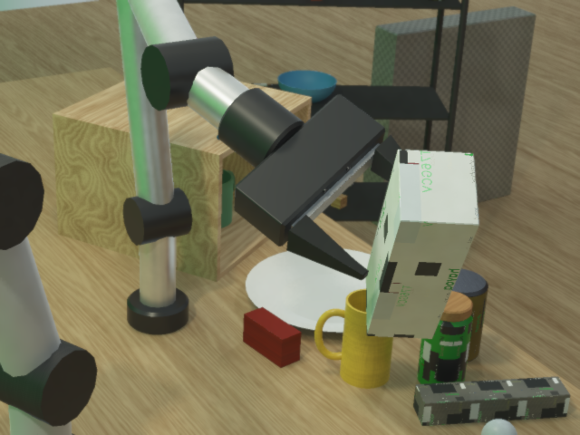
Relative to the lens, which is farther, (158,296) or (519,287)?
(519,287)

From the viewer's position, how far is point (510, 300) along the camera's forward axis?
3231 millimetres

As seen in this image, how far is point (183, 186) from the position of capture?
165.2cm

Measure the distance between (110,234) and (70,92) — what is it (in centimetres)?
73.5

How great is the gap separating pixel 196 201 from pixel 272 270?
0.519 feet

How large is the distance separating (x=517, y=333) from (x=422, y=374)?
1.679 m

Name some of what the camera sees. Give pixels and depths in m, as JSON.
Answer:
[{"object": "block", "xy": [272, 337], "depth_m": 1.485}, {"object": "box", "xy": [490, 401], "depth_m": 1.387}]

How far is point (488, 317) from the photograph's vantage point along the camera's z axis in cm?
313.8

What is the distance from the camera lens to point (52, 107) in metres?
2.320

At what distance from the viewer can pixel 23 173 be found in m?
1.027

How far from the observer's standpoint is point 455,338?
1412mm

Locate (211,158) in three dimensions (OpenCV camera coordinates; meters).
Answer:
(-0.111, -0.084, 1.610)

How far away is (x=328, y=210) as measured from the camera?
3.025 metres

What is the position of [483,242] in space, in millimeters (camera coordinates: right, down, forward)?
(608, 78, 3559)

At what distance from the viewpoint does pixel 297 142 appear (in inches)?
42.26

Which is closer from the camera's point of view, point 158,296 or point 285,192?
point 285,192

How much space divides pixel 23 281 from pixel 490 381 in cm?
62.5

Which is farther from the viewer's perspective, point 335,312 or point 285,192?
point 335,312
